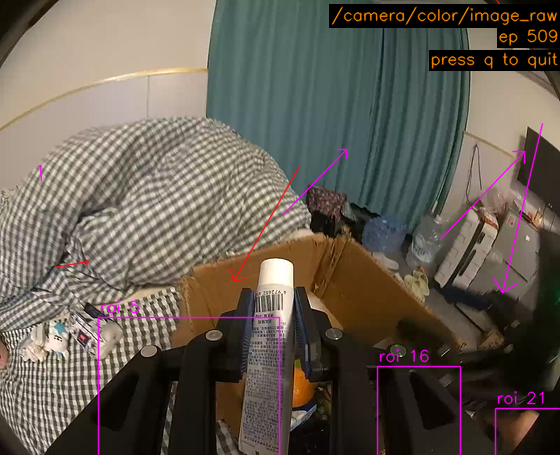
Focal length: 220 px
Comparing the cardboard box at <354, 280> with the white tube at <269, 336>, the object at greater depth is the cardboard box.
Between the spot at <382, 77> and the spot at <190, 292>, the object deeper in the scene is the spot at <382, 77>.
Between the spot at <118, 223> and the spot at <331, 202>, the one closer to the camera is the spot at <118, 223>.
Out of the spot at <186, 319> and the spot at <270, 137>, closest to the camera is the spot at <186, 319>.
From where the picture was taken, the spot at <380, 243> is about 1.542 m away.
